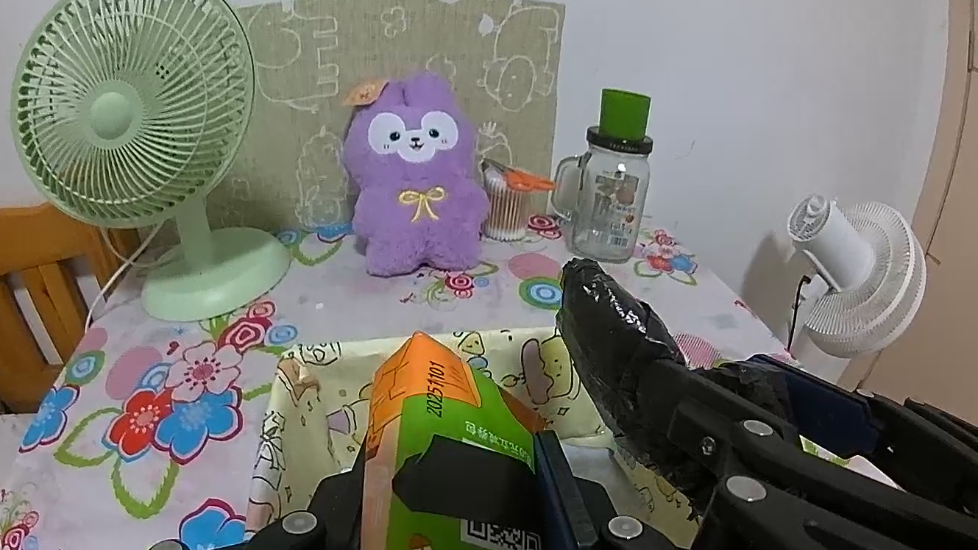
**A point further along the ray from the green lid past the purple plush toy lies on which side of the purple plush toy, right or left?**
left

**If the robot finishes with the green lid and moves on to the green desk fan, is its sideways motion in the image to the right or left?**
left

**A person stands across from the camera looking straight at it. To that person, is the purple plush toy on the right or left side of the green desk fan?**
left

